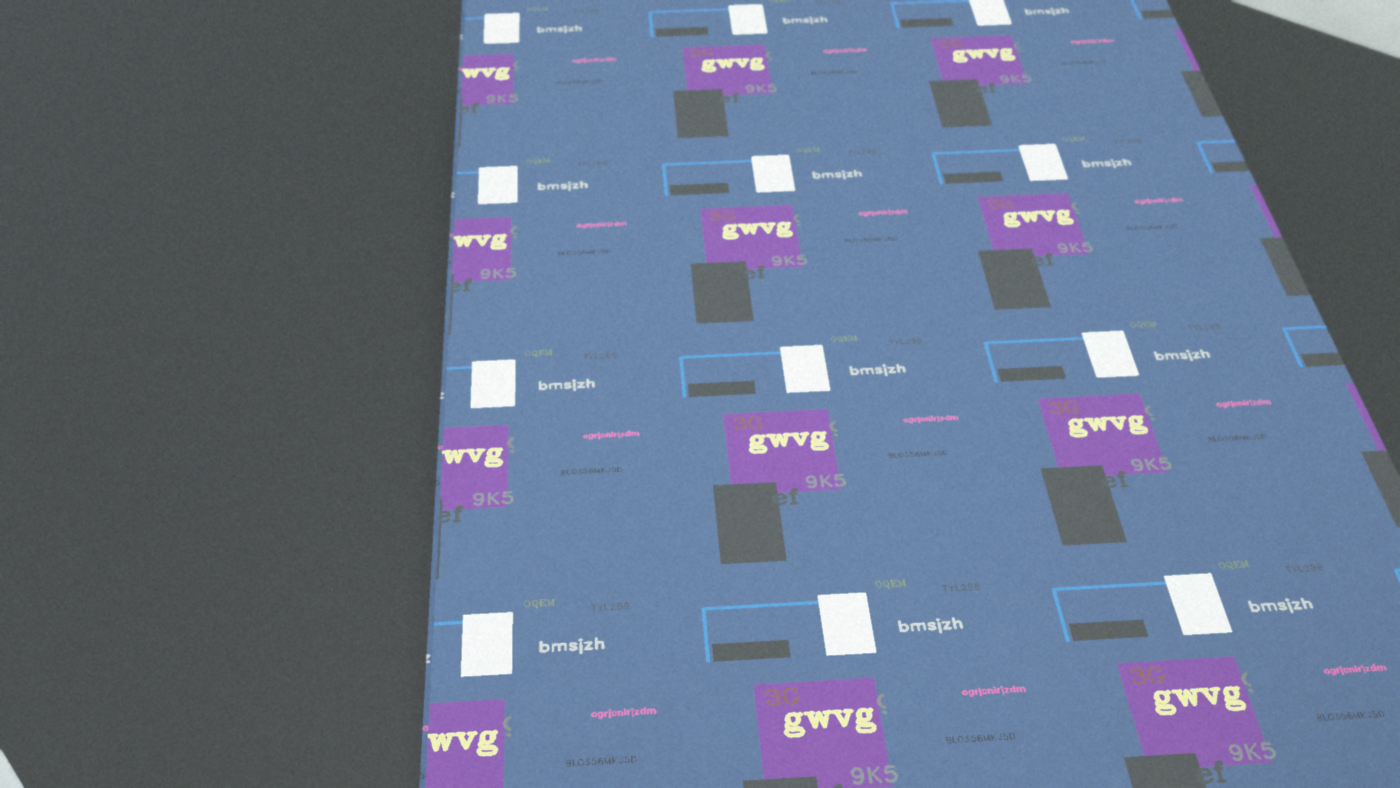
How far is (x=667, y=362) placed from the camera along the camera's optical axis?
28.8cm

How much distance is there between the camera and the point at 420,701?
264 mm

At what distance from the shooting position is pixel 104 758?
25.7 centimetres

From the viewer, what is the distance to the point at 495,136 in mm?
333

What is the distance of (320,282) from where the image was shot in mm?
335

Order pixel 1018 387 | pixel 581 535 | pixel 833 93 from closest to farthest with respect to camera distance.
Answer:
pixel 581 535
pixel 1018 387
pixel 833 93

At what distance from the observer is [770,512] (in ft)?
0.87

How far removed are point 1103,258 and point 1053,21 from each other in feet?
0.26

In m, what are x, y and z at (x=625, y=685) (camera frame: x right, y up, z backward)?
(-0.011, -0.044, -0.241)

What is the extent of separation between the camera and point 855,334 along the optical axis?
293mm

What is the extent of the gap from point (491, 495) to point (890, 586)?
67 millimetres

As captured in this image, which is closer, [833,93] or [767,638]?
[767,638]

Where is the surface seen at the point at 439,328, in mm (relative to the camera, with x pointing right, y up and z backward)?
(-53, 13, -325)

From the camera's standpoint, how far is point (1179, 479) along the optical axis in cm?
26.9

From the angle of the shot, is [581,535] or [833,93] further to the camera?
[833,93]

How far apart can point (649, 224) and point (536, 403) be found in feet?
0.17

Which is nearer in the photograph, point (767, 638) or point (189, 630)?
point (767, 638)

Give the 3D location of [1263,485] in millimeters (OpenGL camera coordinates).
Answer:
(94, -15, -268)

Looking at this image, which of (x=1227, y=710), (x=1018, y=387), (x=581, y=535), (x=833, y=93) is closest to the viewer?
(x=1227, y=710)

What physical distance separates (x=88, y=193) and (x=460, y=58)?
0.09m

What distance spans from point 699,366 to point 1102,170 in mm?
100

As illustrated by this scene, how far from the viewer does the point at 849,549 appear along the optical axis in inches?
10.18

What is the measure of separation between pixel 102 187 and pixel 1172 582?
243 mm
